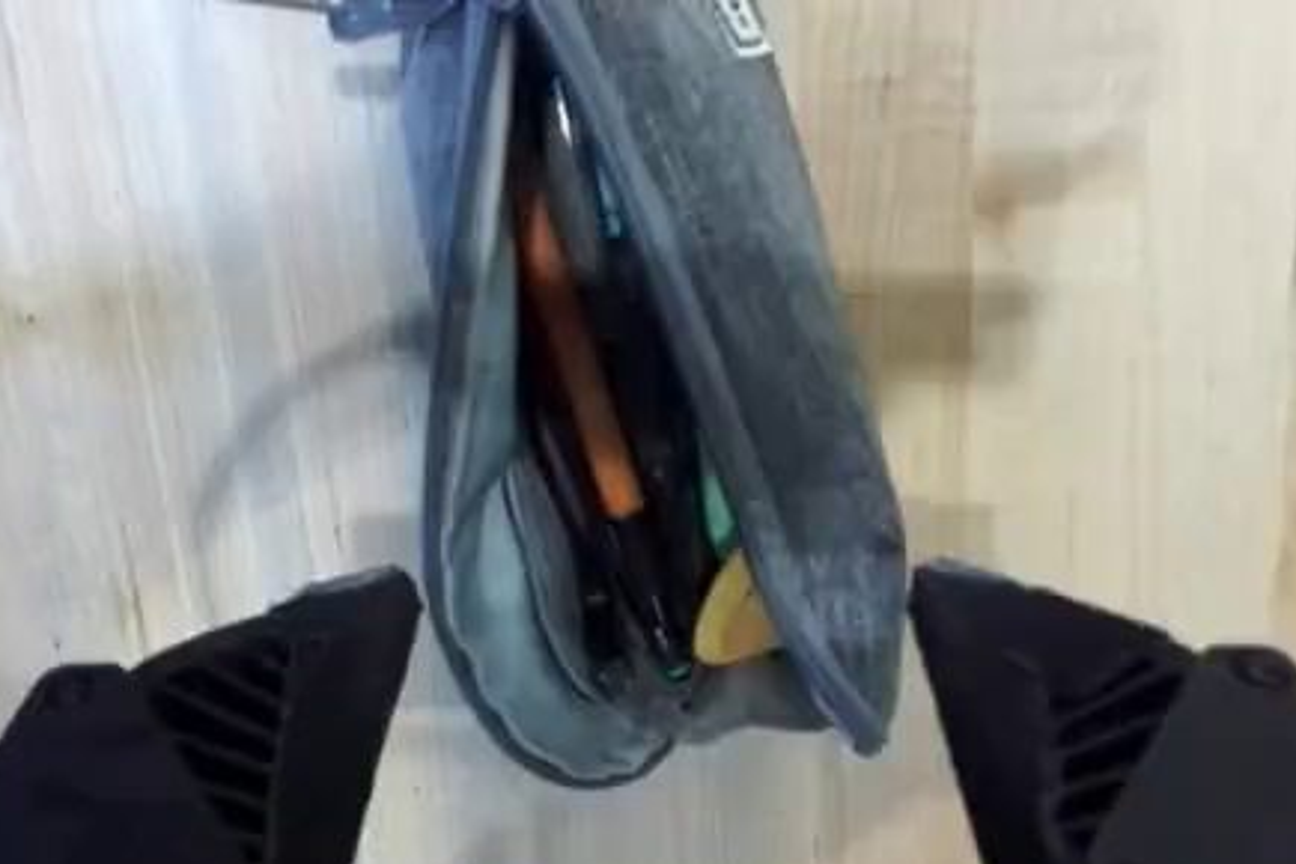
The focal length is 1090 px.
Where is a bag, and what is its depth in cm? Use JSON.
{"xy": [621, 87], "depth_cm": 19.7}
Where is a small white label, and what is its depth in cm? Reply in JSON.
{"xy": [746, 49], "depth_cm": 24.0}
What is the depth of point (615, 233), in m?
0.258
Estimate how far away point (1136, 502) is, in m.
0.315
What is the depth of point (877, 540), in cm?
24.0
